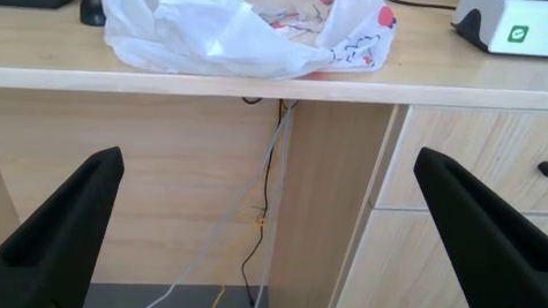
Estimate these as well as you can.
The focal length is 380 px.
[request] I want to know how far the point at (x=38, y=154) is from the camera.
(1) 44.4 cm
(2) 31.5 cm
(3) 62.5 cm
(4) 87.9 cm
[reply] 4
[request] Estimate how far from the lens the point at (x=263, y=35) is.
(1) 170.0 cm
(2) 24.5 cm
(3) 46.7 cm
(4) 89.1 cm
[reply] 2
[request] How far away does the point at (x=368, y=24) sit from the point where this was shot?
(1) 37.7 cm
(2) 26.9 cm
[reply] 1
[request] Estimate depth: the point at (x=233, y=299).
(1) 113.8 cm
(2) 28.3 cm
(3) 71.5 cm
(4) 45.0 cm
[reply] 1
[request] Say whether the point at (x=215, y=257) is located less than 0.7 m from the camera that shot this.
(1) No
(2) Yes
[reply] 1
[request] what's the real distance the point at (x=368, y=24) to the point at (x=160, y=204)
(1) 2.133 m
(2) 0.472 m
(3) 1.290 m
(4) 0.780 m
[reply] 4
